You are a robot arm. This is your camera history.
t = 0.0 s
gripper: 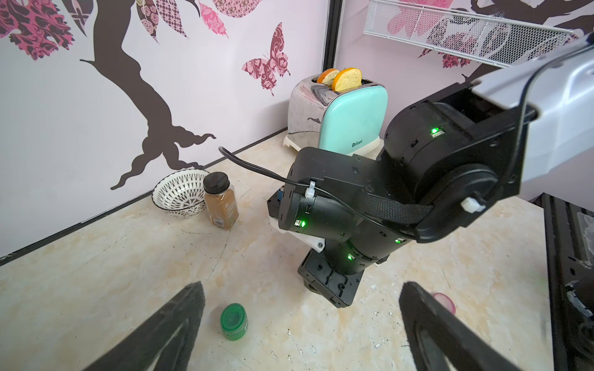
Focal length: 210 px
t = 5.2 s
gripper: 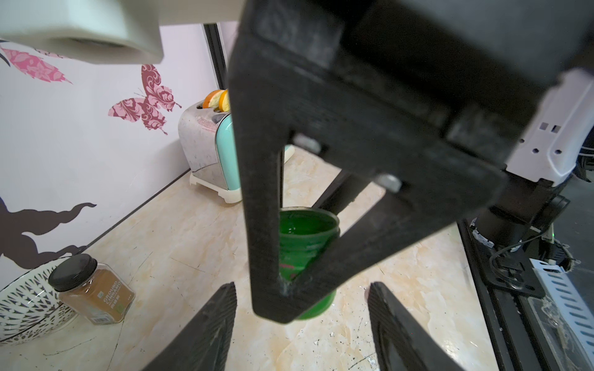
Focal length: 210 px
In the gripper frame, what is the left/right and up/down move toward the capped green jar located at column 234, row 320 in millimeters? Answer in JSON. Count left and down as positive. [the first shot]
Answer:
{"left_mm": 87, "down_mm": 195}
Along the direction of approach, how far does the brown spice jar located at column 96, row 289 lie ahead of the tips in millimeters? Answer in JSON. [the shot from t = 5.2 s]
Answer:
{"estimate_mm": 122}
